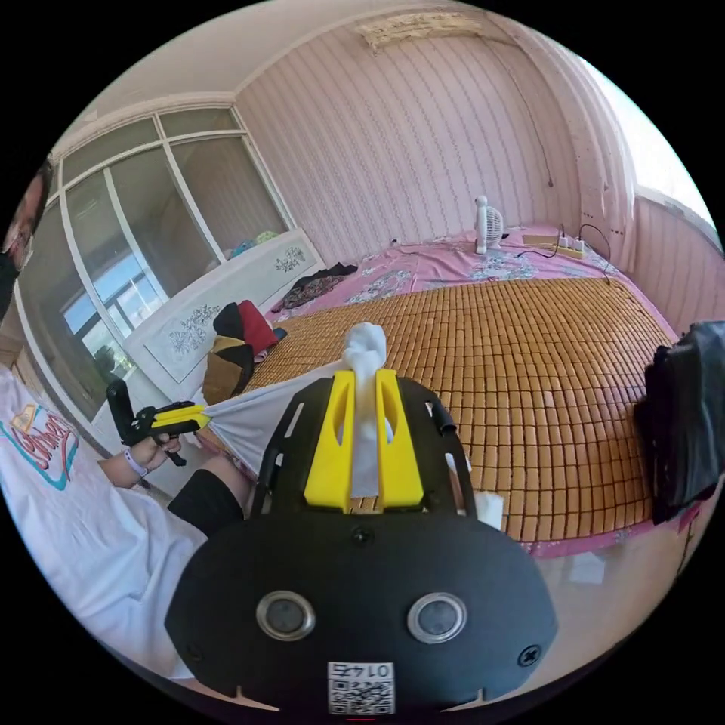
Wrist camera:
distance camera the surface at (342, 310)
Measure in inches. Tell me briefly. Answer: Looks like 38.8 inches.
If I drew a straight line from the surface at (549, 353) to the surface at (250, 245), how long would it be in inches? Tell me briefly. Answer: I get 83.9 inches.
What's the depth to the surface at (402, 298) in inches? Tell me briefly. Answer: The depth is 33.1 inches.
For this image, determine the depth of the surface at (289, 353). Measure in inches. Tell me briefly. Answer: The surface at (289, 353) sits about 33.4 inches away.
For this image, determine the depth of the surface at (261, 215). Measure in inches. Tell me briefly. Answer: Somewhere near 63.1 inches.
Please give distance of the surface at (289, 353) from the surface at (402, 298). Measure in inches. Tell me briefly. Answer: The distance is about 20.5 inches.
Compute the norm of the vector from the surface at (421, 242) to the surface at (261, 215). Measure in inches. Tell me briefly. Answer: The distance is about 60.4 inches.
